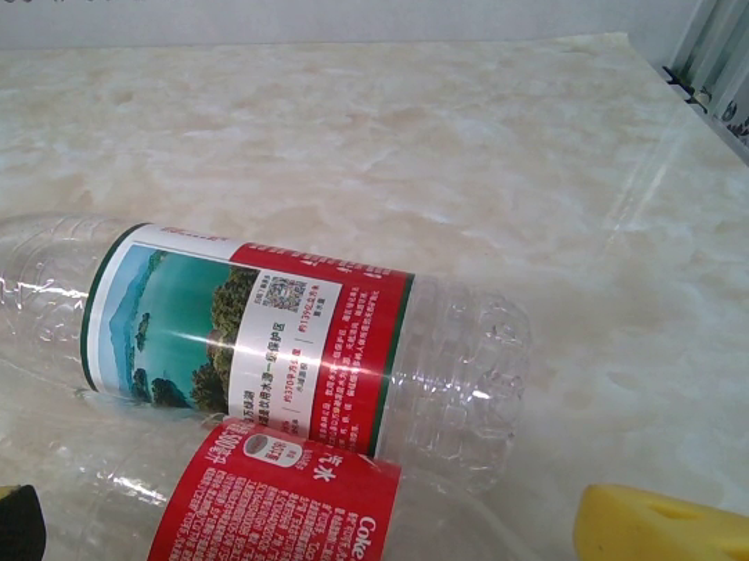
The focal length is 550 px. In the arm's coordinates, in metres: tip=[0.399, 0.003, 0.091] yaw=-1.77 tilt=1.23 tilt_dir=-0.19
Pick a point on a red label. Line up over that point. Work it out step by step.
Red label: pixel (267, 547)
Spot straight below the gripper: (312, 553)
Gap right in the image ≈ -0.008 m
Gap up in the image ≈ 0.001 m
Image right, in the arm's axes = (cos(yaw), sin(yaw)) = (cos(-1.77), sin(-1.77)) = (-0.198, -0.980)
Image up, in the arm's axes = (-sin(yaw), cos(yaw)) = (0.980, -0.198)
Move = gap right × image right + gap up × image up = -0.008 × (-0.198, -0.980) + 0.001 × (0.980, -0.198) = (0.003, 0.008) m
Goal = tip + move = (0.399, 0.003) + (0.003, 0.008) = (0.402, 0.011) m
Distance to move = √(0.003² + 0.008²) = 0.009 m
Lined up to begin with (within 0.02 m)? 0.009 < 0.02, so yes
